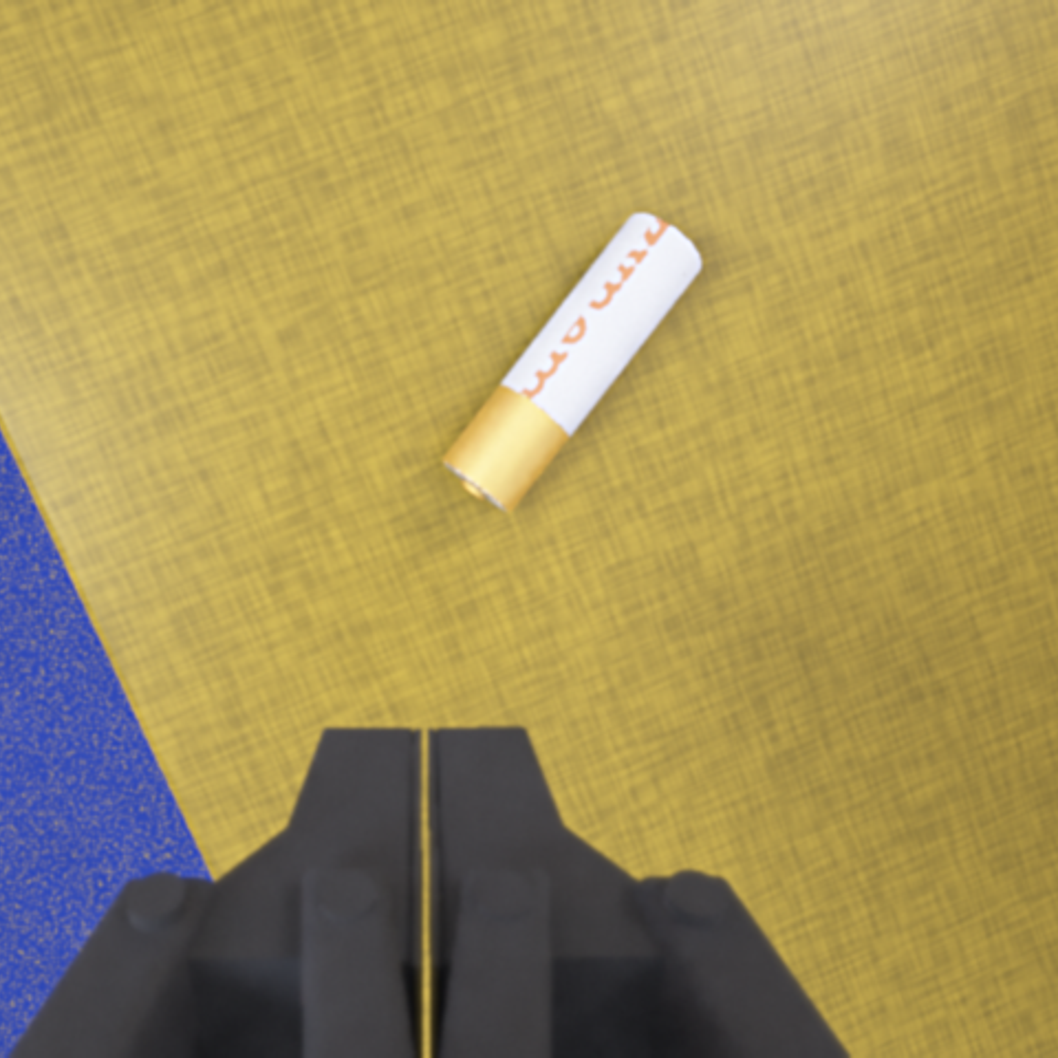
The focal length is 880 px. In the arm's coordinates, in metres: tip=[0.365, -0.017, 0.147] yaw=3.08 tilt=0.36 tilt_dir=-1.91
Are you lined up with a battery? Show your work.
Battery: pixel (574, 360)
Going straight down, the gripper lands at: (376, 616)
Offset right in the image ~ 0.040 m
Offset up in the image ~ 0.056 m
Image right, in the arm's axes = (cos(yaw), sin(yaw)) = (cos(3.08), sin(3.08)) = (-0.998, 0.062)
Image up, in the arm's axes = (-sin(yaw), cos(yaw)) = (-0.062, -0.998)
Move = offset right * image right + offset up * image up = 0.040 * (-0.998, 0.062) + 0.056 * (-0.062, -0.998) = (-0.043, -0.053) m
Goal = tip + move = (0.365, -0.017) + (-0.043, -0.053) = (0.322, -0.070) m
Length of the move = sqrt((-0.043)**2 + (-0.053)**2) = 0.068 m
Lined up (within 0.02 m)? 0.068 >= 0.02, so no
